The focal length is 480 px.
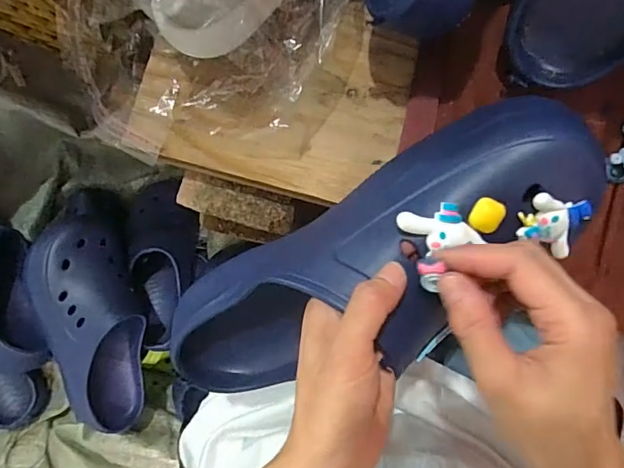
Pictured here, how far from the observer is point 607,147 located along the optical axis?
356mm

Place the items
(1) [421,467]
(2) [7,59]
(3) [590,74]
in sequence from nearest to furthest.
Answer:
(3) [590,74] → (1) [421,467] → (2) [7,59]

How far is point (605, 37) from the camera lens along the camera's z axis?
0.31m

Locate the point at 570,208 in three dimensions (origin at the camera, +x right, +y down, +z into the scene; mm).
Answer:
(148, -15, 266)

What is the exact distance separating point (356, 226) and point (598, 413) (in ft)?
0.50

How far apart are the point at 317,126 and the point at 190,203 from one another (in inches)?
5.14

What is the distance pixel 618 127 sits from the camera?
1.173ft

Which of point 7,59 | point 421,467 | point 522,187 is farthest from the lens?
point 7,59

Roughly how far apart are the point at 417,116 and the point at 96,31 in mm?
279

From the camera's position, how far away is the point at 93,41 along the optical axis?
422mm

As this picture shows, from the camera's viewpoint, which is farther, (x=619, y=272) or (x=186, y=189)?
(x=186, y=189)

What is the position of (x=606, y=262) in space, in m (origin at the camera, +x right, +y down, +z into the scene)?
(0.225, 0.022, 0.352)

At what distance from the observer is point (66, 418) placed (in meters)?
0.78

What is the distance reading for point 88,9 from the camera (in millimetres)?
406

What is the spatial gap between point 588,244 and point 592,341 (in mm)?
180

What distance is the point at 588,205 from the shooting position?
10.40 inches

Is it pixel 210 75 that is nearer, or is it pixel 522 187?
pixel 522 187

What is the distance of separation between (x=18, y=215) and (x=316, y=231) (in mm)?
690

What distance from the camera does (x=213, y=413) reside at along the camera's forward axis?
0.50 meters

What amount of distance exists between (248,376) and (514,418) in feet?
0.66

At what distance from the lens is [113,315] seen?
68.0 centimetres

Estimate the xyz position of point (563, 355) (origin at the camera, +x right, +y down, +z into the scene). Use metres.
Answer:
(0.112, 0.054, 0.206)

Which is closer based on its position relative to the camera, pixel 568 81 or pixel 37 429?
pixel 568 81
